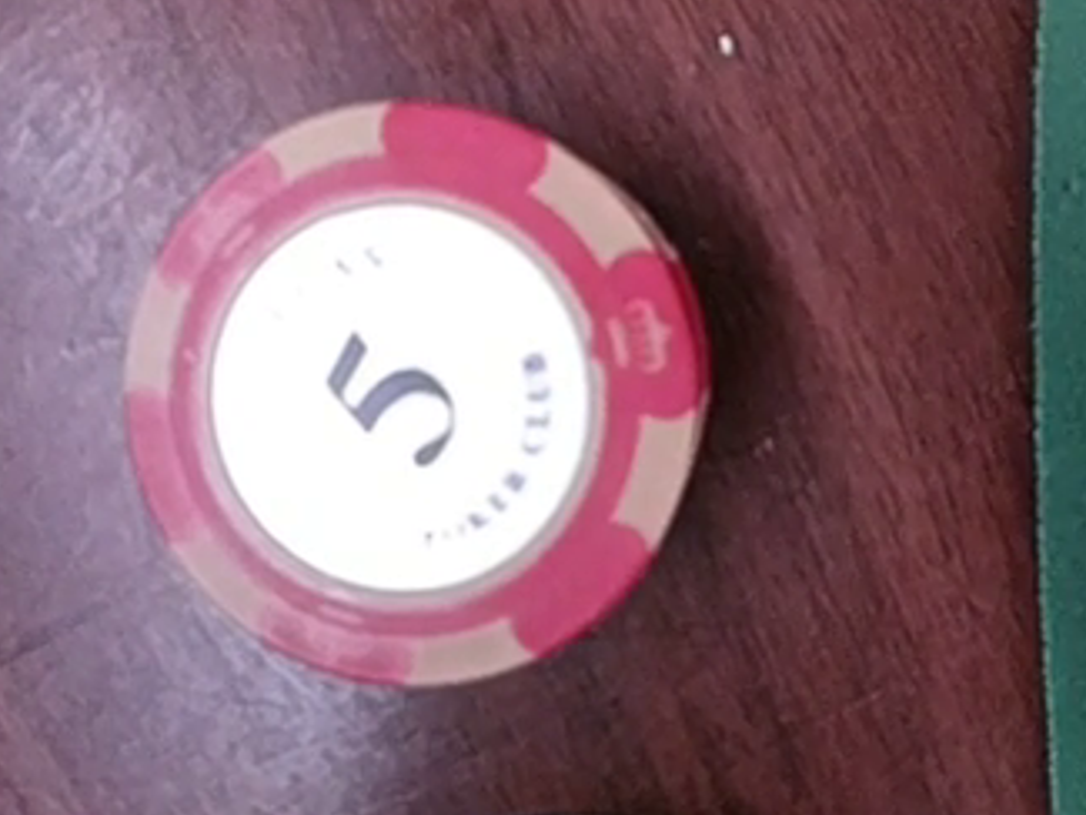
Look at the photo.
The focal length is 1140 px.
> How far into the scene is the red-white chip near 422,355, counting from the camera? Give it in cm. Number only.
7.3
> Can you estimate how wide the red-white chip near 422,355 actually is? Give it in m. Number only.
0.039
